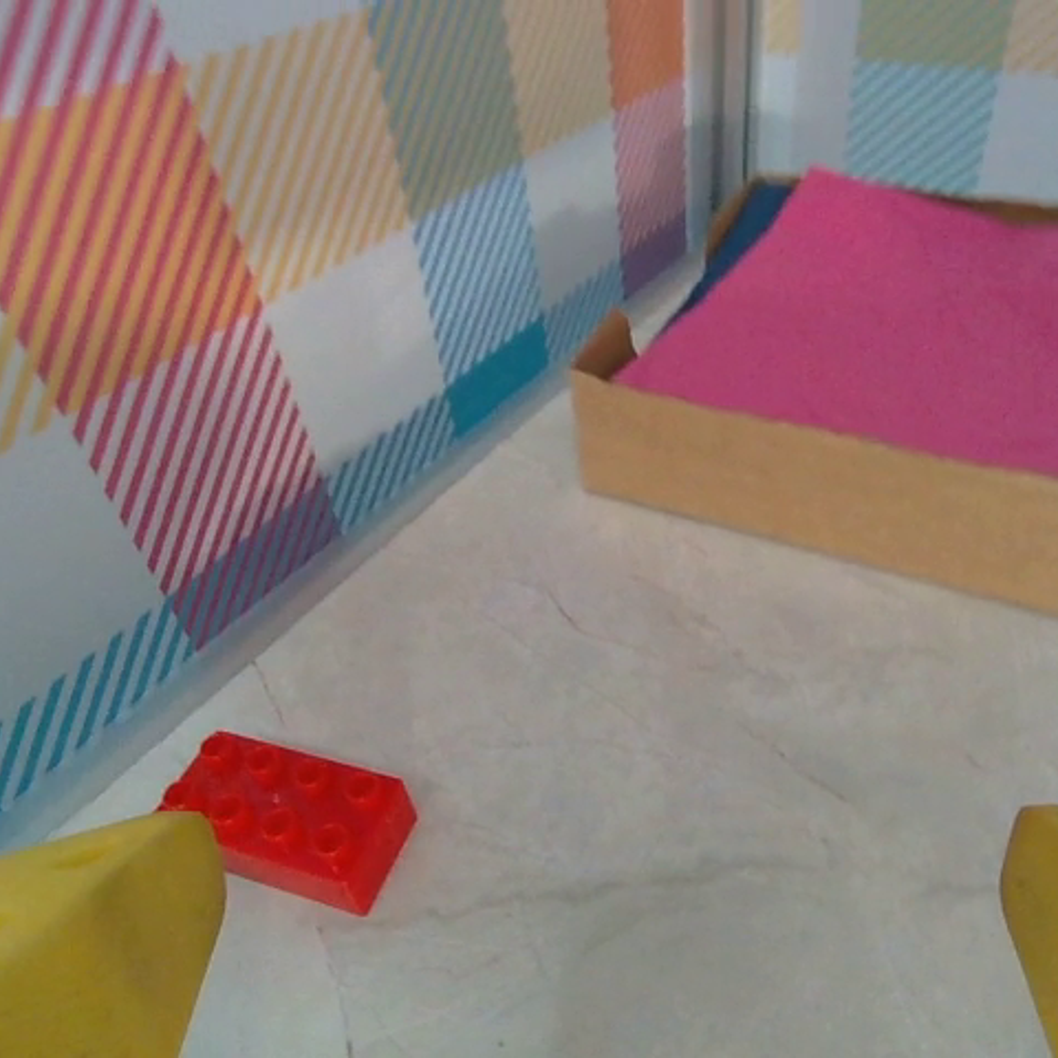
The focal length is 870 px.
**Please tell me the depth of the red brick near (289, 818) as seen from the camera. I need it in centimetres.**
Somewhere near 22.6 cm.

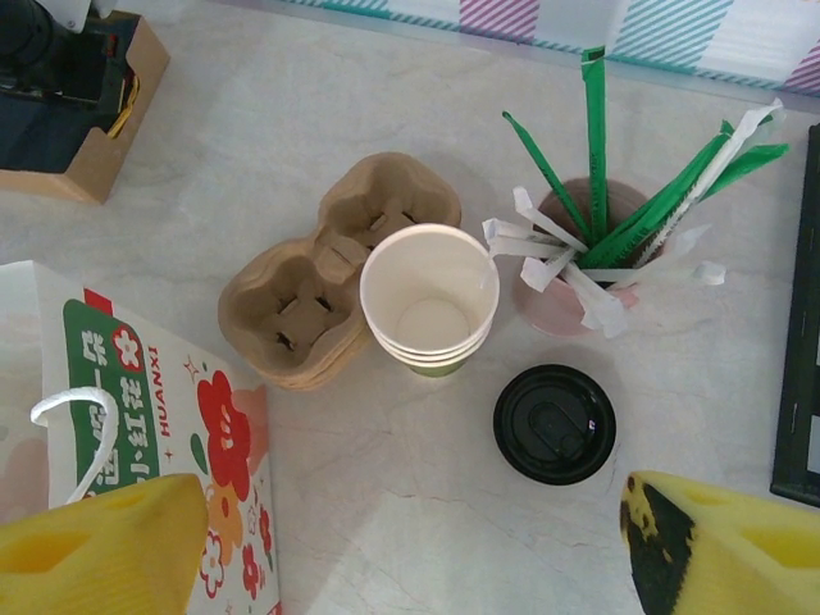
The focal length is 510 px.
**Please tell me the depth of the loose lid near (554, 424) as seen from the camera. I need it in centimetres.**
Somewhere near 39.8 cm.

